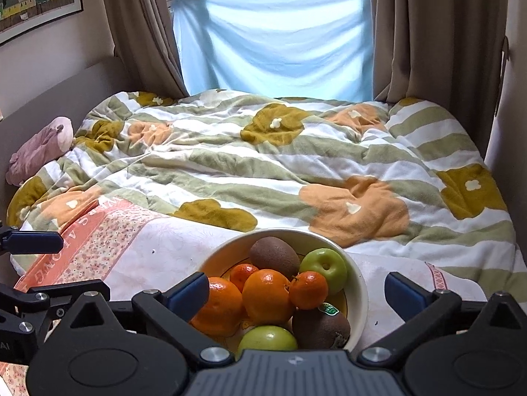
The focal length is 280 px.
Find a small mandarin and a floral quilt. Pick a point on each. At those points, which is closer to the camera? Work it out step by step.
Small mandarin: pixel (308, 289), depth ≈ 24.3 cm
Floral quilt: pixel (275, 159), depth ≈ 85.3 cm
Compare the depths: 24.3 < 85.3
Answer: small mandarin
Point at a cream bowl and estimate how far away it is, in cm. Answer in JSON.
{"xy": [359, 277], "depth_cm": 28.6}
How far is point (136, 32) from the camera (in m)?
1.172
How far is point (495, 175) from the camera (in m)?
0.993
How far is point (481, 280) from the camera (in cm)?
45.4
